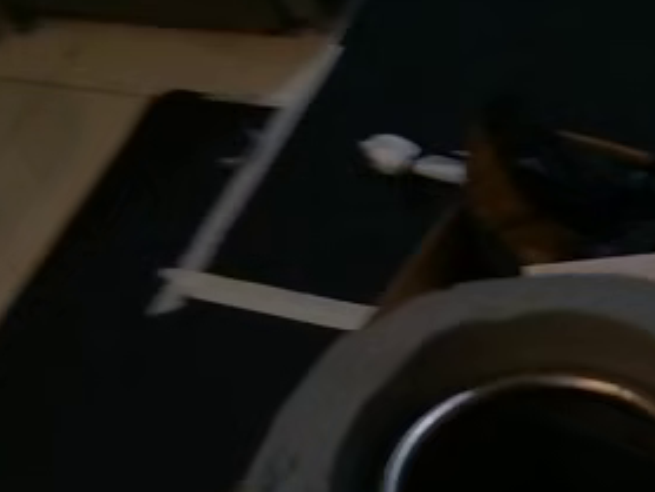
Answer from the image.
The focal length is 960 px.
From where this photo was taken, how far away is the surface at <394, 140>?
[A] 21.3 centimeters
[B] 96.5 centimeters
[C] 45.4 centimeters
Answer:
B
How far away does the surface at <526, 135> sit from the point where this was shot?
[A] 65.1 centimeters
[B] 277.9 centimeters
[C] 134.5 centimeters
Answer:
A
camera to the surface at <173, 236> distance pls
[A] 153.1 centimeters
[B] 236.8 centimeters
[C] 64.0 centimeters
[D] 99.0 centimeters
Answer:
D
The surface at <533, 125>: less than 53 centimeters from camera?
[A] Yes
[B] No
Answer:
B
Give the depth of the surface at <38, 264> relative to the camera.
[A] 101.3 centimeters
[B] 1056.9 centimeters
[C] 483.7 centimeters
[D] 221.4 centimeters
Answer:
A
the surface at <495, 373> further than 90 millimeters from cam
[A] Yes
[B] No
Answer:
B
